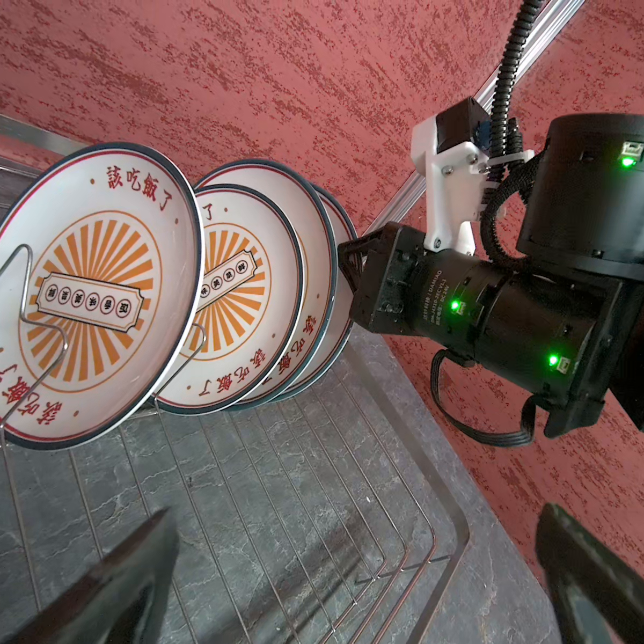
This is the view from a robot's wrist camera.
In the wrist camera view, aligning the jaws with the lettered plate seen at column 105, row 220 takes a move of 16.5 centimeters to the left and 3.5 centimeters up.
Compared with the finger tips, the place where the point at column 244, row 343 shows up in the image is higher.
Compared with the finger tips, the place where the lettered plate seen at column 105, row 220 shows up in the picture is higher.
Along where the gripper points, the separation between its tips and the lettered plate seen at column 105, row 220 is 18.4 centimeters.
